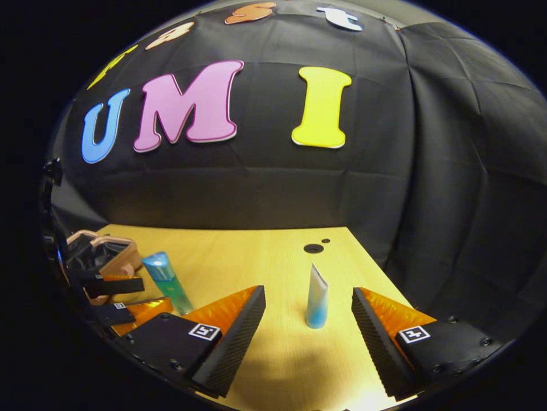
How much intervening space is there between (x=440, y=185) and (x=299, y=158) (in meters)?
0.478

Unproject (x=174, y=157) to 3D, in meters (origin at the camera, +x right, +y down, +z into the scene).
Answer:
(-0.310, -0.165, 0.482)

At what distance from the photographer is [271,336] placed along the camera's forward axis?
21.3 cm

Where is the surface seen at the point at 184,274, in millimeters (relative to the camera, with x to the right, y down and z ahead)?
(-225, 183, 377)

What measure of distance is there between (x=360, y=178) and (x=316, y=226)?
238 mm

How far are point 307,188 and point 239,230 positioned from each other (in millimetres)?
283

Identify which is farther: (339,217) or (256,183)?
(339,217)

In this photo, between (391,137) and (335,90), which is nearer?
(335,90)

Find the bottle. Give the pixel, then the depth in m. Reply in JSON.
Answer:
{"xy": [167, 279], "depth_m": 0.199}

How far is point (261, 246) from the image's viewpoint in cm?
50.8

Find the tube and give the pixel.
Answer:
[316,297]

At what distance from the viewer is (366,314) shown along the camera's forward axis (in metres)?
0.087

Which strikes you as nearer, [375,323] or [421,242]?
[375,323]

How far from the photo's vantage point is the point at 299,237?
0.555m

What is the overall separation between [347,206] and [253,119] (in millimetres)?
432

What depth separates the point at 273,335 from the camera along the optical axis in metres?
0.215

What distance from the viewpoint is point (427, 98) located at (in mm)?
362

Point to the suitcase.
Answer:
(107, 254)

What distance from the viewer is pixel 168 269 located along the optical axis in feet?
0.657

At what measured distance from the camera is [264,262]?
0.431 m
